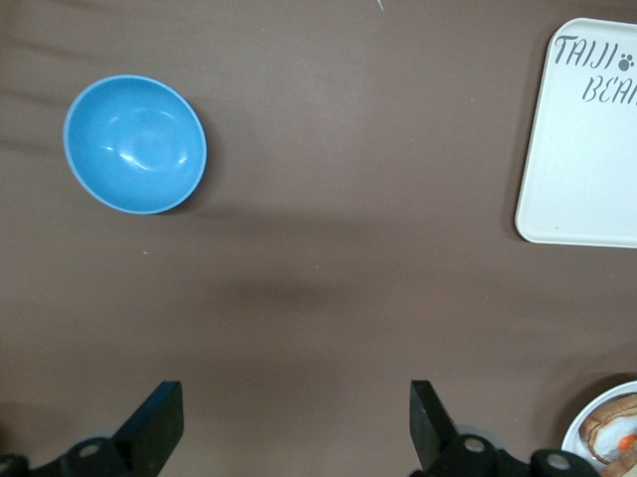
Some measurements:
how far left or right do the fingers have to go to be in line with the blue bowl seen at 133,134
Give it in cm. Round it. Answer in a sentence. The lateral move that lines the hand up with the blue bowl seen at 133,134 is 19 cm to the left.
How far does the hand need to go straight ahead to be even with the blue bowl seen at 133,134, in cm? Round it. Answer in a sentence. The along-axis distance from the fingertips to the blue bowl seen at 133,134 works out to 26 cm.
